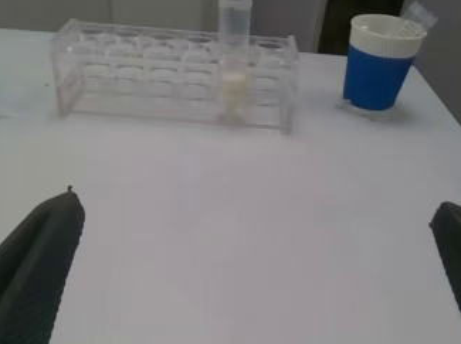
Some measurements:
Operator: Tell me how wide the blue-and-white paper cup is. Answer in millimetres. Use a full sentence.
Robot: A grasp on the blue-and-white paper cup requires a jaw opening of about 62 millimetres.
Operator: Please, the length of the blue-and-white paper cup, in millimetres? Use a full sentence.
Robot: In the real world, the longest dimension of the blue-and-white paper cup is about 101 millimetres.
